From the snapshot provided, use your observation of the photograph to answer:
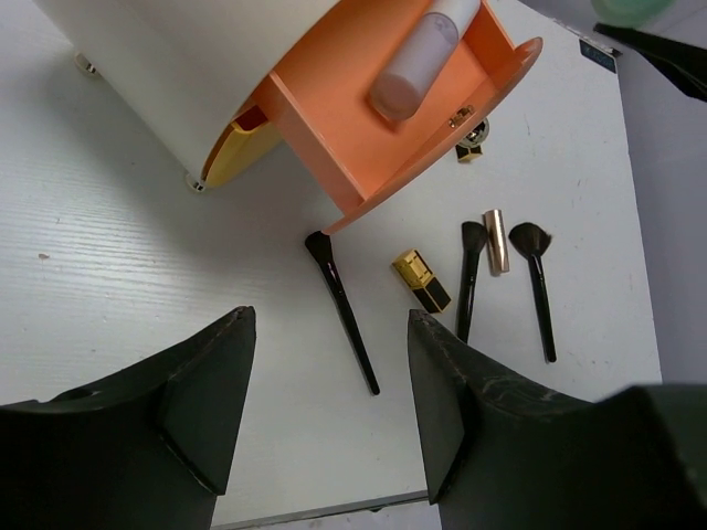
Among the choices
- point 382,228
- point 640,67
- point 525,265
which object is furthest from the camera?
point 640,67

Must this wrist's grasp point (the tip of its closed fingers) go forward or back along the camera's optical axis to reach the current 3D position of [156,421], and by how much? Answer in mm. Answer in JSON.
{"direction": "back", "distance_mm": 75}

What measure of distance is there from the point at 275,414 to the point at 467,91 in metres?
0.309

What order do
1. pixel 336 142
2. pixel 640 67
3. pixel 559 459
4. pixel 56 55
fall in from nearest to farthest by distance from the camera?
1. pixel 559 459
2. pixel 336 142
3. pixel 56 55
4. pixel 640 67

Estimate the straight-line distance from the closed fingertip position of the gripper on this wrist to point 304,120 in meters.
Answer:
0.111

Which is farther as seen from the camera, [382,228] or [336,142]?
[382,228]

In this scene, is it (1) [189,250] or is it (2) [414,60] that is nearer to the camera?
(2) [414,60]

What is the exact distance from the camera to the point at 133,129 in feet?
1.207

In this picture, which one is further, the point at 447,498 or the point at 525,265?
the point at 525,265

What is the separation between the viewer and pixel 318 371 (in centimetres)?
41.2

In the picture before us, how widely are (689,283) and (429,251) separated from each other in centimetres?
52.5

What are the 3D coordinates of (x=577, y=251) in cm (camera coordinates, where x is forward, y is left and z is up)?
(64.4, -34.7, 2.7)

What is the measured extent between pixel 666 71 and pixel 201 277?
35.1 cm

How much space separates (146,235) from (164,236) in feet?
0.045

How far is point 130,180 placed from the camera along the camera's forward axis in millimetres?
360

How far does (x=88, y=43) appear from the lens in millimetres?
261

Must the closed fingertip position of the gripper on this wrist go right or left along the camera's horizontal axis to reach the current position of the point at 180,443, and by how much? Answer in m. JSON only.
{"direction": "left", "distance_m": 0.027}

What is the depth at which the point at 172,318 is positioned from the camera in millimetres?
358

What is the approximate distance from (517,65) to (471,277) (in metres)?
0.285

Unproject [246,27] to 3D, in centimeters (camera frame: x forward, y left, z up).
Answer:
(19.6, 4.5, 11.0)

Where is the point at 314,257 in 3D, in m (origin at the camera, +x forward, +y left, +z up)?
(0.428, 0.030, 0.011)

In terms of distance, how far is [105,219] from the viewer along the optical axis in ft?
1.135

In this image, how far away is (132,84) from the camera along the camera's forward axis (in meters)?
0.261

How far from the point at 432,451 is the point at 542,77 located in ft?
2.407

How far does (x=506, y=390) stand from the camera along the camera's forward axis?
3.06 inches

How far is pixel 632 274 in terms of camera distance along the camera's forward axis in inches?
27.89

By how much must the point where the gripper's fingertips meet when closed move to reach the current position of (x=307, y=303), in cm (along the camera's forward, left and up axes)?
(27.0, 3.1, -1.6)
